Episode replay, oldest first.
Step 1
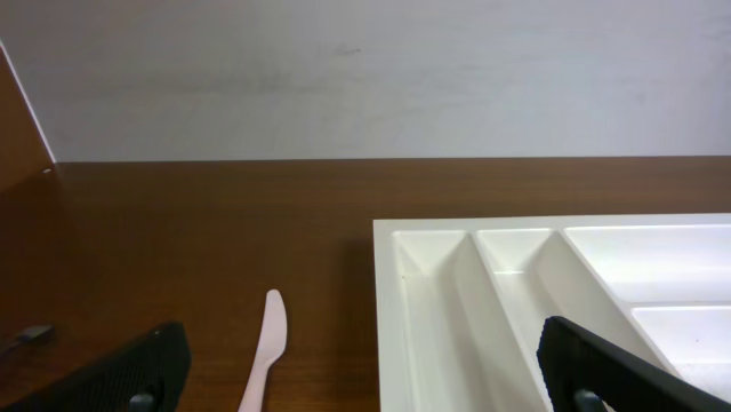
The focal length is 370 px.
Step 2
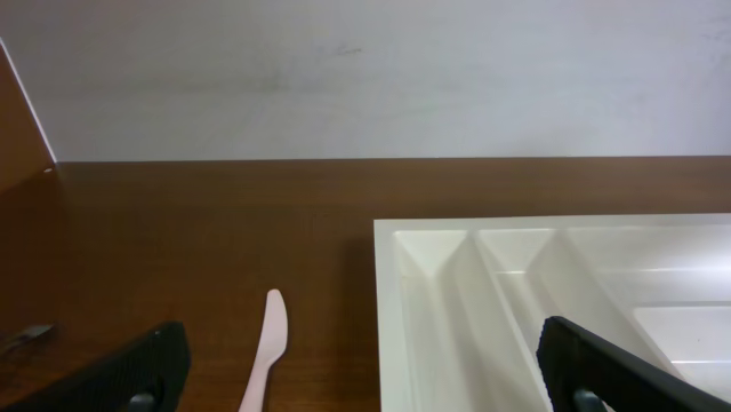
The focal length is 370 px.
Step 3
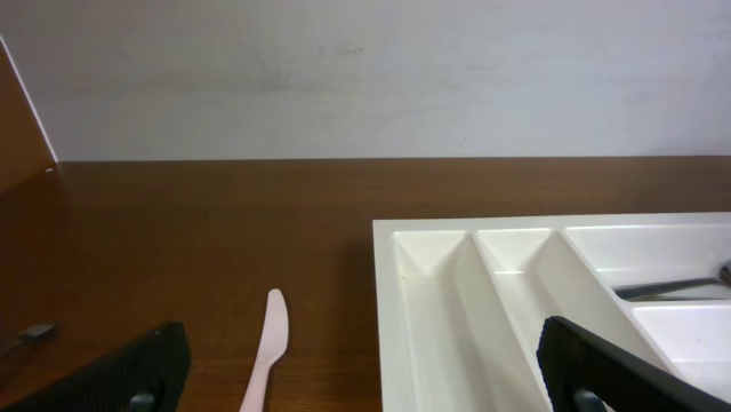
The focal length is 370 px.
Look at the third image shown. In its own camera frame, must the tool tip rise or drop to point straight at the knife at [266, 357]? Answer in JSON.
{"estimate": "down"}
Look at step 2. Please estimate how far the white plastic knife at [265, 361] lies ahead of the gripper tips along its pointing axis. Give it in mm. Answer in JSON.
{"estimate_mm": 129}
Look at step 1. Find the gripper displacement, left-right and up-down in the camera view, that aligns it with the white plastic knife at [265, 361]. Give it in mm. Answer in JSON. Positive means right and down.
{"right_mm": -76, "down_mm": 156}
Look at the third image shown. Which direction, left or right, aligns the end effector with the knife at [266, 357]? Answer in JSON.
{"estimate": "left"}
